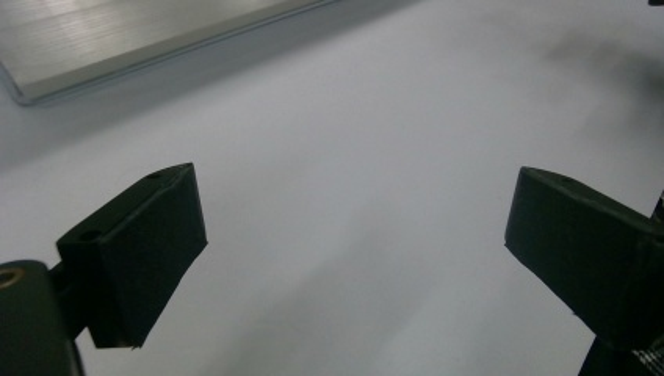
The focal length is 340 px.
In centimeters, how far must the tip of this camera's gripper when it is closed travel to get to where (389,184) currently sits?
8.9

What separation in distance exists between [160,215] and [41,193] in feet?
0.456

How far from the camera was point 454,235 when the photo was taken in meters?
0.182

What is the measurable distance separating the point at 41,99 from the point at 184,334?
0.565ft

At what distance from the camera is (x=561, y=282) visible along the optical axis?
78 millimetres

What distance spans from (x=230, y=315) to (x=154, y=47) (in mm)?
192

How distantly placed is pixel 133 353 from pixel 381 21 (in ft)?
1.027

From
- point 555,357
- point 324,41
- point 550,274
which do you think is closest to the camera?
point 550,274

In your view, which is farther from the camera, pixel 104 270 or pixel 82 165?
pixel 82 165

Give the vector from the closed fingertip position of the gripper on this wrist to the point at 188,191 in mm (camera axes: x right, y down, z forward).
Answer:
(-47, -1, -23)

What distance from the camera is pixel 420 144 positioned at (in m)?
0.221

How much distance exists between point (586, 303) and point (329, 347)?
9.7 centimetres

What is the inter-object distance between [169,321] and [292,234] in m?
0.065

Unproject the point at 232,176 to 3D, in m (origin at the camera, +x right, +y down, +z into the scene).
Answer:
(-0.055, -0.007, 0.188)

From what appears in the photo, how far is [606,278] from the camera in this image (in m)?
0.067

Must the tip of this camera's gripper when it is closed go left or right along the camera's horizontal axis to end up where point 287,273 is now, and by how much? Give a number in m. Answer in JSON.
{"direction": "left", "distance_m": 0.031}

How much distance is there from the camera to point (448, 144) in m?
0.224

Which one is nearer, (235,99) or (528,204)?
(528,204)

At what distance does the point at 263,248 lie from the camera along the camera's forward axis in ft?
0.537

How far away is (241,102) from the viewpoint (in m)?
0.226

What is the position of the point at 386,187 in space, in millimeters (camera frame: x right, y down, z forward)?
(31, -1, 196)

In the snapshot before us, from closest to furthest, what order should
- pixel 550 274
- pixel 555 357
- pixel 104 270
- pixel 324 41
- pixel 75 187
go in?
pixel 104 270 < pixel 550 274 < pixel 555 357 < pixel 75 187 < pixel 324 41

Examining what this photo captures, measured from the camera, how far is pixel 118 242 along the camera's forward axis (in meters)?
0.064

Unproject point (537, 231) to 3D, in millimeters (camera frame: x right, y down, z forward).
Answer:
(51, 11, 84)

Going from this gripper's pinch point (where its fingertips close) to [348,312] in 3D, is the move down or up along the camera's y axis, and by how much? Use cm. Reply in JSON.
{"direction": "down", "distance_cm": 5.3}

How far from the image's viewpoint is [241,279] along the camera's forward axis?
0.153 m

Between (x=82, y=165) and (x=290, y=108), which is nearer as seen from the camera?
(x=82, y=165)
